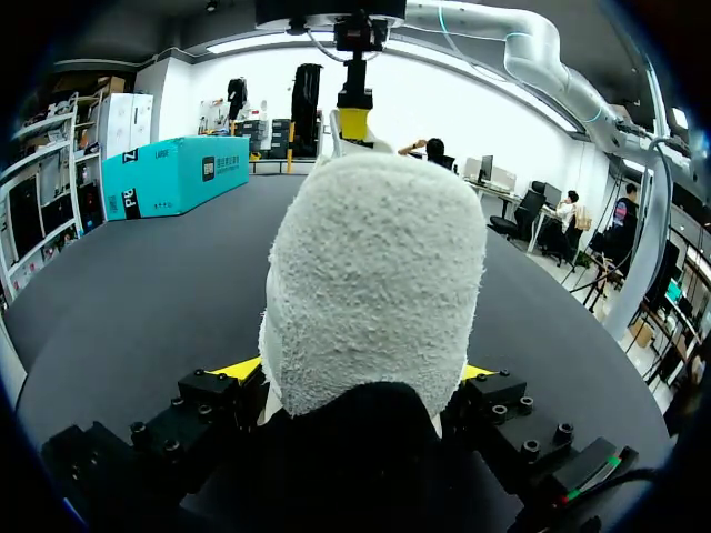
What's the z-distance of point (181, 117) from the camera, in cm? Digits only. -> 215.2
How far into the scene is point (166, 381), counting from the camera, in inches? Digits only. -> 3.9
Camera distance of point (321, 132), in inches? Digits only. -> 100.0
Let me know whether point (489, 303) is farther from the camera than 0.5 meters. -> No.
